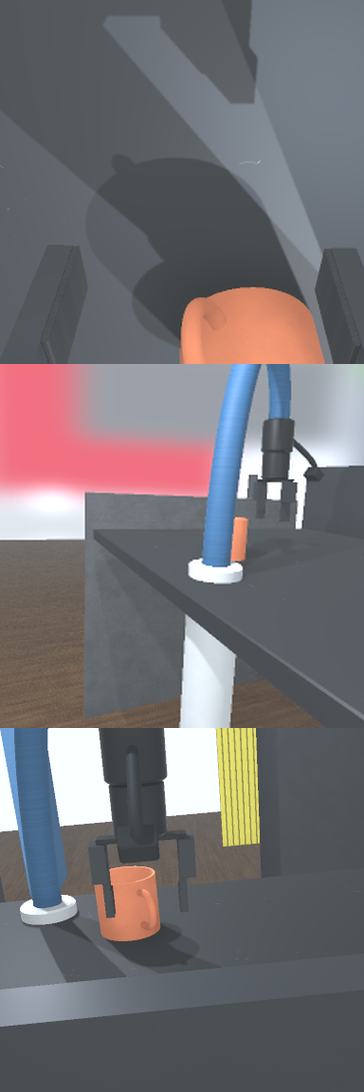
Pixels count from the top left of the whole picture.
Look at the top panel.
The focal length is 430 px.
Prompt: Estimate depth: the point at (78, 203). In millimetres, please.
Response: 229mm

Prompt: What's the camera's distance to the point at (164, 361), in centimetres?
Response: 31.3cm

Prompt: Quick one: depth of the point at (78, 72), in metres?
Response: 0.186m

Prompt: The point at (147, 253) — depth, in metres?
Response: 0.250m

